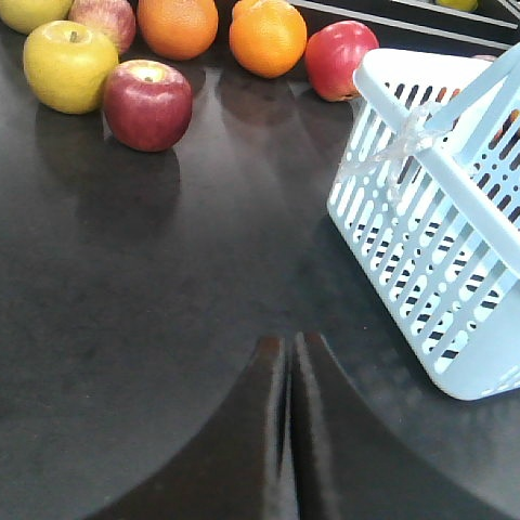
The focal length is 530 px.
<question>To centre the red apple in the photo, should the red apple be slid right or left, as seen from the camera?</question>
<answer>Right</answer>
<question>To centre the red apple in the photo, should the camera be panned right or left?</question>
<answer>Left</answer>
